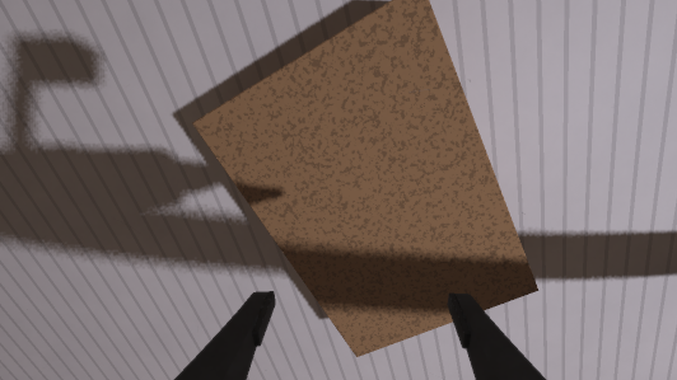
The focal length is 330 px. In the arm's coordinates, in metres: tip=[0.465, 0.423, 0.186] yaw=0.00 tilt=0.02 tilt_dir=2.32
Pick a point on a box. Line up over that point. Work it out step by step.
Box: pixel (374, 178)
Going straight down, the gripper lands at: (364, 185)
Gap right in the picture ~ 0.008 m
Gap up in the picture ~ 0.006 m
Picture right, in the arm's axes = (cos(yaw), sin(yaw)) = (cos(0.00), sin(0.00)) = (1.000, 0.000)
Picture up, in the arm's axes = (-sin(yaw), cos(yaw)) = (0.000, 1.000)
Move = gap right * picture right + gap up * picture up = 0.008 * (1.000, 0.000) + 0.006 * (0.000, 1.000) = (0.008, 0.006) m
Target = tip + move = (0.465, 0.423) + (0.008, 0.006) = (0.473, 0.429) m
Distance to move = sqrt(0.008**2 + 0.006**2) = 0.010 m
Lined up before the move (within 0.02 m)? 0.010 < 0.02, so yes
